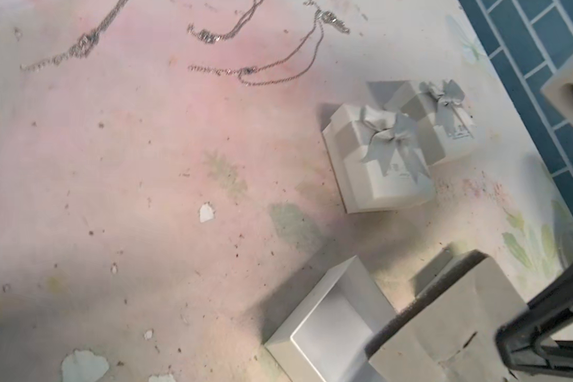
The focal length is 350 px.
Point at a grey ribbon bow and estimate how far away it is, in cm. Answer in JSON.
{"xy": [446, 94], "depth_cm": 33.1}
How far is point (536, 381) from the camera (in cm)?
14.5
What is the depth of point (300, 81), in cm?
29.5
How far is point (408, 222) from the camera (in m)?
0.30
